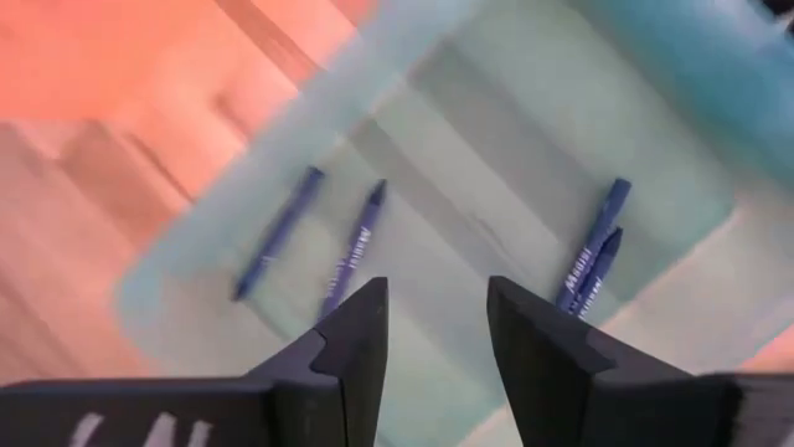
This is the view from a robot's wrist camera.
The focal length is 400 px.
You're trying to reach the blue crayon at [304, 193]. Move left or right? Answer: left
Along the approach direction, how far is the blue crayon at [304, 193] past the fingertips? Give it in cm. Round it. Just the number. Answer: 11
